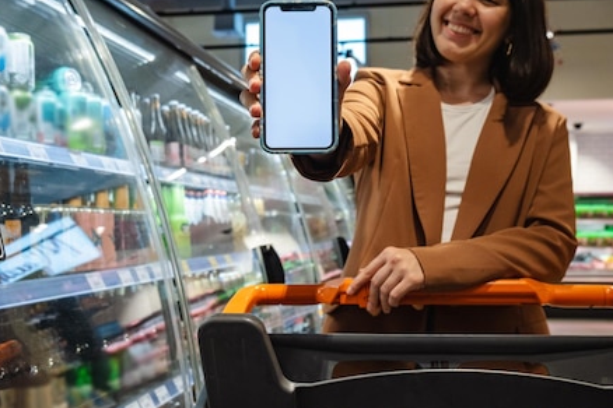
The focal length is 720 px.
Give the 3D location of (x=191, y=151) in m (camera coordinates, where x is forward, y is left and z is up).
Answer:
(3.08, 0.49, 0.22)

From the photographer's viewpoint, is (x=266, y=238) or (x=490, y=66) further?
(x=266, y=238)

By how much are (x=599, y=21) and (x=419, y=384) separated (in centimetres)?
1008

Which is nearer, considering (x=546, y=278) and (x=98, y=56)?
(x=546, y=278)

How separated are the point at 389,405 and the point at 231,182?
104 inches

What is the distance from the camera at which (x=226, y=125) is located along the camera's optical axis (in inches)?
139

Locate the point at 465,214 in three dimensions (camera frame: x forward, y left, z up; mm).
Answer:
(1245, -277, -18)

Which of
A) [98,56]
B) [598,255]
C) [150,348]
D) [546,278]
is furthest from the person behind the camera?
[598,255]

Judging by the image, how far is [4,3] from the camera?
1.99 metres

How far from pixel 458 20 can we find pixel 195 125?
7.39 ft

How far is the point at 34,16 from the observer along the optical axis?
2066 mm

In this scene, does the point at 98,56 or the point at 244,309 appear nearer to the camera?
the point at 244,309

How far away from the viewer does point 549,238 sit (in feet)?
3.94

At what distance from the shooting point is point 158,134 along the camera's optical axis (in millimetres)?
3102

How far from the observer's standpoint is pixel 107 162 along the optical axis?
205 cm

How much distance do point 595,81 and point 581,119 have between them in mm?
1778

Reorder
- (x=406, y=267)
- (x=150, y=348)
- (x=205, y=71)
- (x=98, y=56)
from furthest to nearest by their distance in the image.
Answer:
(x=205, y=71) > (x=150, y=348) > (x=98, y=56) > (x=406, y=267)

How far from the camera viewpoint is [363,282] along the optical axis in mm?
1048

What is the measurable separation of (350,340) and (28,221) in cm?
121

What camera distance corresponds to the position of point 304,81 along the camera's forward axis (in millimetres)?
907

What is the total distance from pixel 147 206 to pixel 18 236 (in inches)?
18.3

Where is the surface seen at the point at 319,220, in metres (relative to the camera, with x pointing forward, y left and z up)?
(4.86, -0.09, -0.11)

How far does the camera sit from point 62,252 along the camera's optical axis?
6.29 feet
